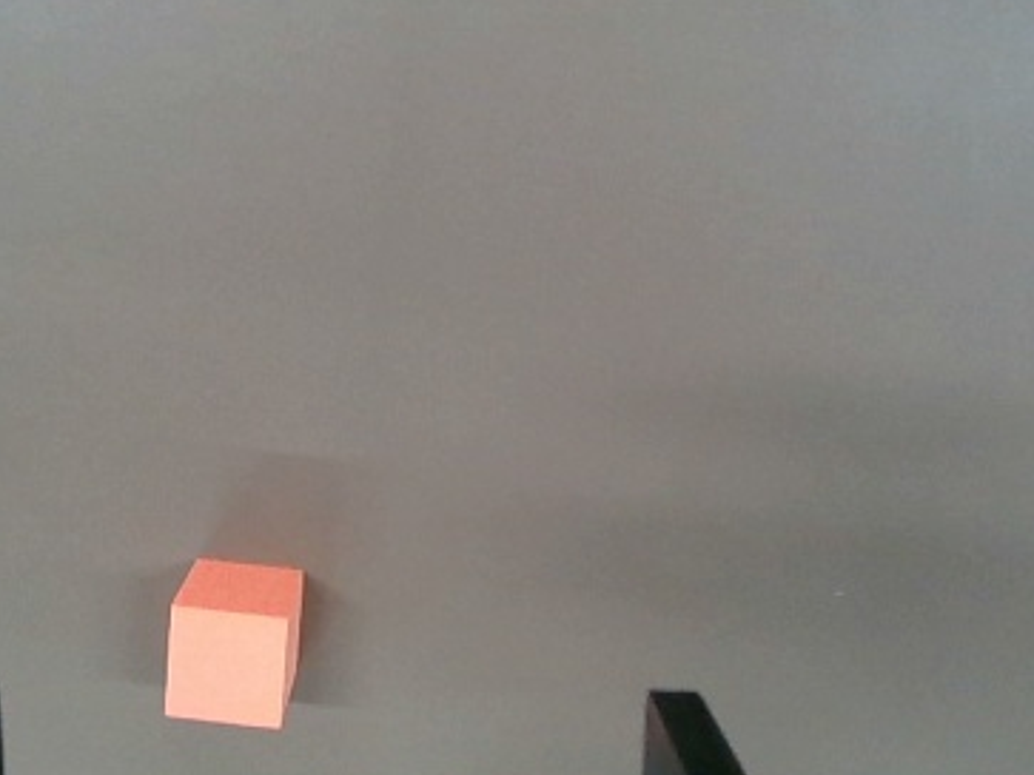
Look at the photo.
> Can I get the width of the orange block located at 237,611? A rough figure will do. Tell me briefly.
Measured across, the orange block located at 237,611 comes to 7 cm.
